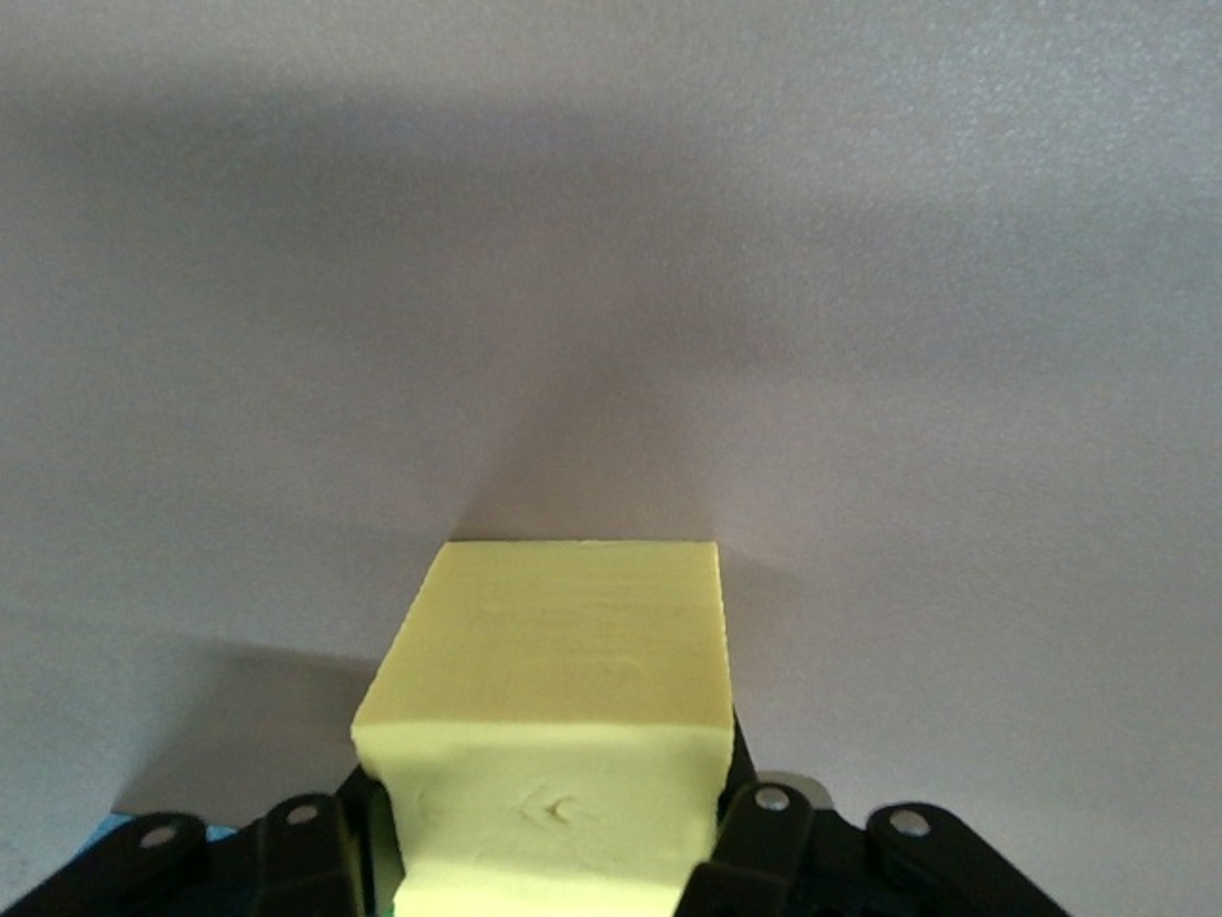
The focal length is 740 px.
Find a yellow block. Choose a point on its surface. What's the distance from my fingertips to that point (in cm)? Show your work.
Where the fingertips would meet: pixel (566, 730), depth ≈ 16.4 cm
Yellow block: pixel (545, 721), depth ≈ 11.7 cm
Ahead = object depth - fingertip depth = 11.7 - 16.4 = -4.7 cm
Right of the fingertips ≈ 0.0 cm
Down from the fingertips ≈ -1.9 cm
Total distance = √(ahead² + right² + down²) = √((-4.7)² + 0.0² + (-1.9)²) = 5.1 cm
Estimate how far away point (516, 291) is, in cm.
14.6
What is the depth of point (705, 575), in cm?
15.3
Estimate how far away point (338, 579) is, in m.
0.178
